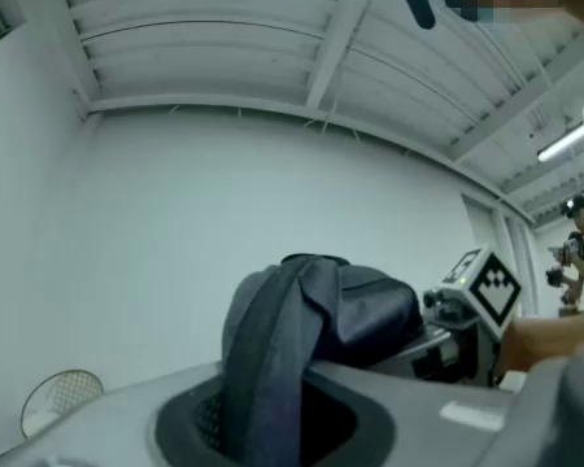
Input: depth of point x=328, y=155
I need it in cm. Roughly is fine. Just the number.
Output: 180
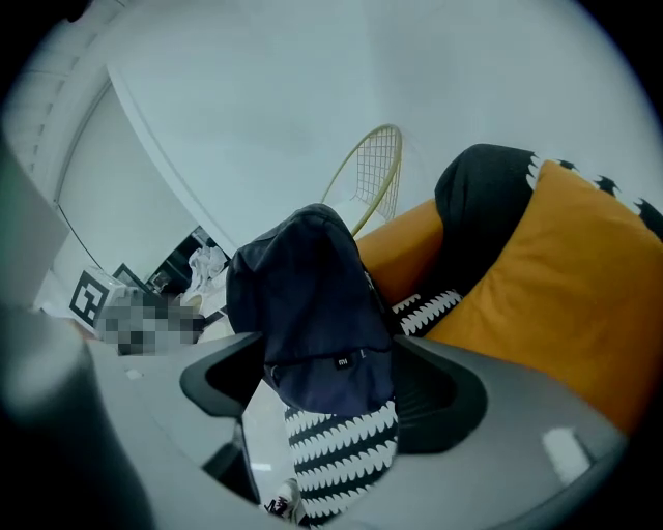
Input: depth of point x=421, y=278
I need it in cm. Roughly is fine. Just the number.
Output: 40
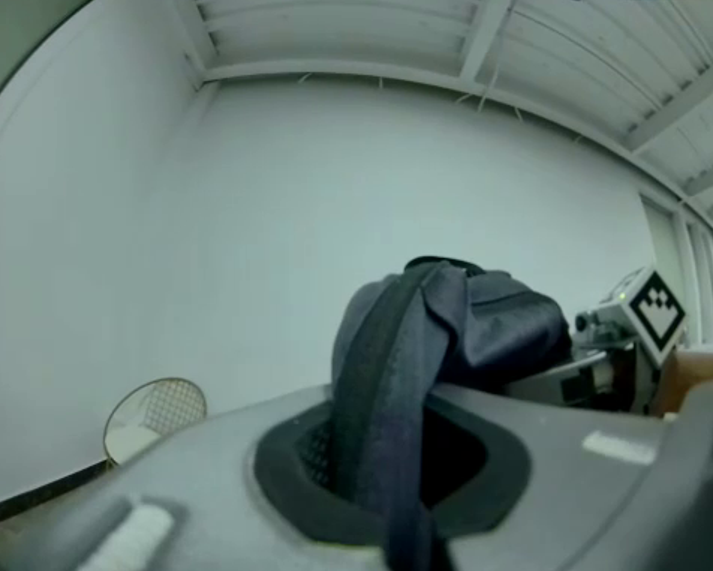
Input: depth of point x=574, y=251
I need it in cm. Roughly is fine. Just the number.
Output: 119
